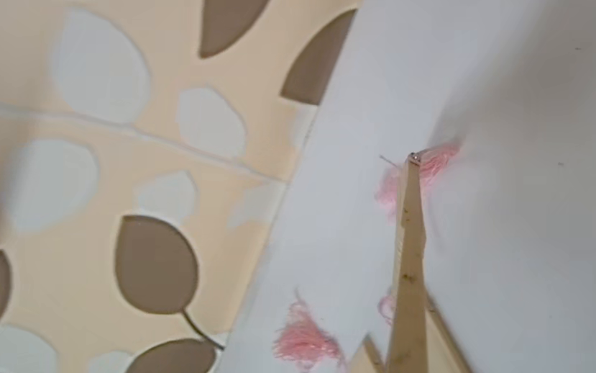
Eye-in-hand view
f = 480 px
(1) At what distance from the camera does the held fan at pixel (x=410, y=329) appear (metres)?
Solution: 0.100 m.
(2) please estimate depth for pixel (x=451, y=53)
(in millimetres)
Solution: 310 mm.
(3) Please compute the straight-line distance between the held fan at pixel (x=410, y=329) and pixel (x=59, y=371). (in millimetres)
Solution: 497 mm.
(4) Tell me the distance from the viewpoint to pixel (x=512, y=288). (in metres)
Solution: 0.235 m.
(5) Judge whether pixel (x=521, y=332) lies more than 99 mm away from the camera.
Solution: Yes.
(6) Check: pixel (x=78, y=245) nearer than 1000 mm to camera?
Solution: Yes.
